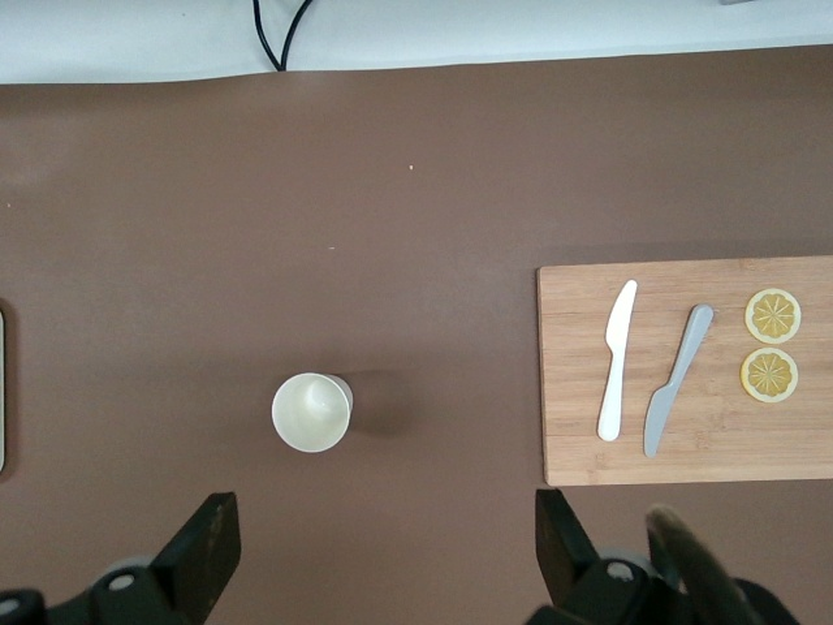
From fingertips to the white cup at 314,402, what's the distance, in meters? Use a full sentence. The gap from the gripper tips to the white cup at 314,402 is around 0.414 meters.
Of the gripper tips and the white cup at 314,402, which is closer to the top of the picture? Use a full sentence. The white cup at 314,402 is closer to the top edge than the gripper tips.
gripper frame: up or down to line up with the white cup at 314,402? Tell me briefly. The gripper should go down.
